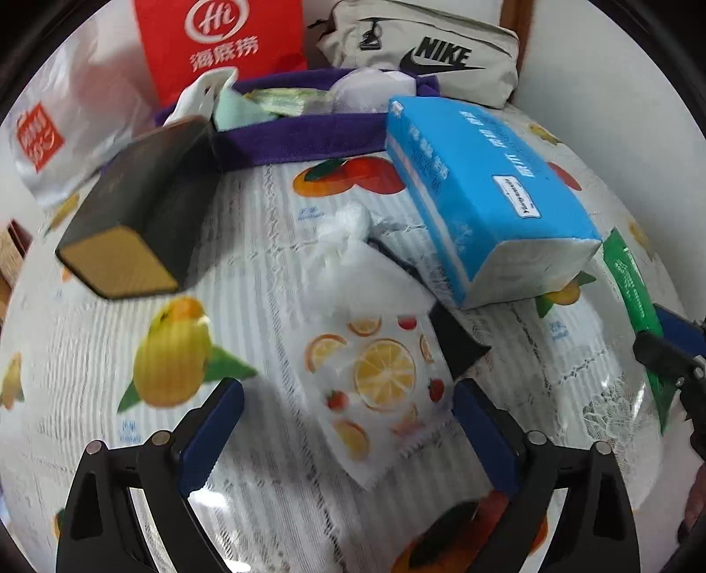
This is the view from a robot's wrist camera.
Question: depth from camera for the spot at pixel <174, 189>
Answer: about 0.12m

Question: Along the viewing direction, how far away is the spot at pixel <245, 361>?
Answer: about 0.12m

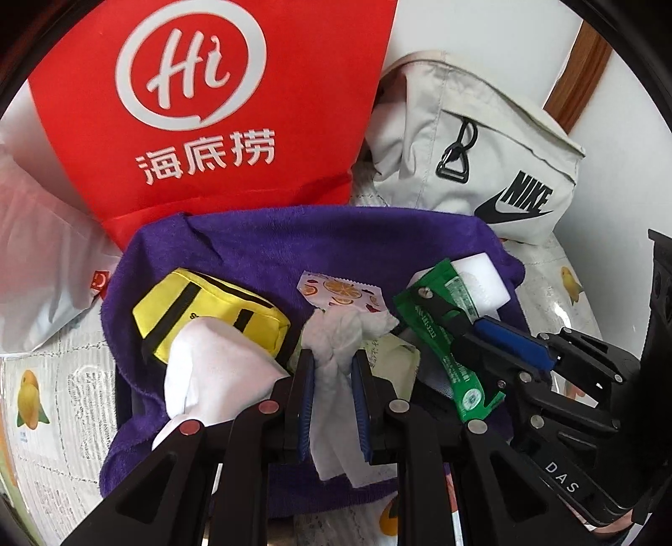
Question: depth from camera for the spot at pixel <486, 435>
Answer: about 0.06m

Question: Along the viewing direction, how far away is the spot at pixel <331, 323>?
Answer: about 0.12m

